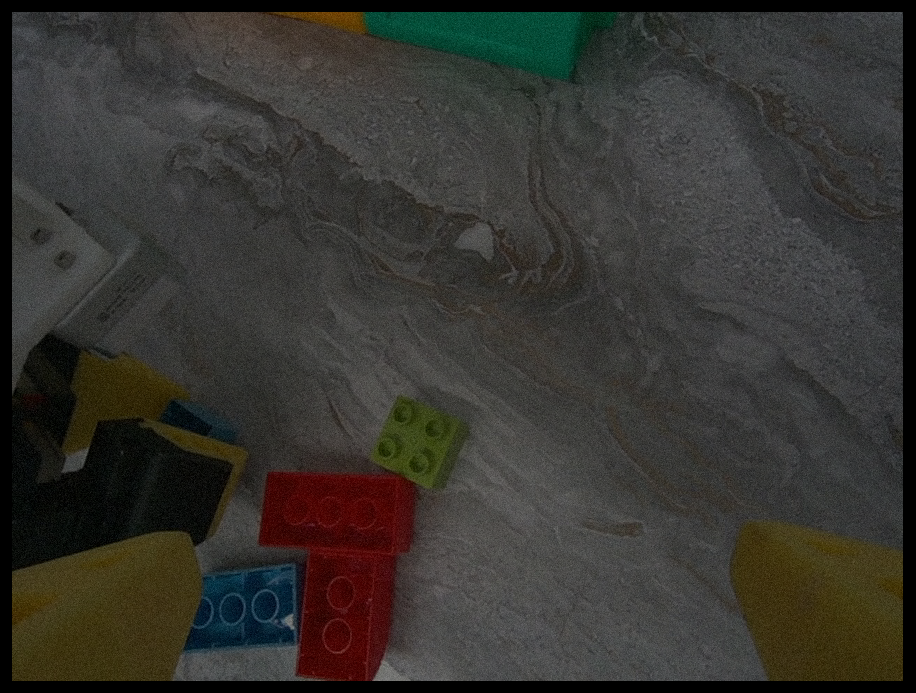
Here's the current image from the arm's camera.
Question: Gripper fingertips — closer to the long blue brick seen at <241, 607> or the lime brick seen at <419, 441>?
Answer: It would be the lime brick.

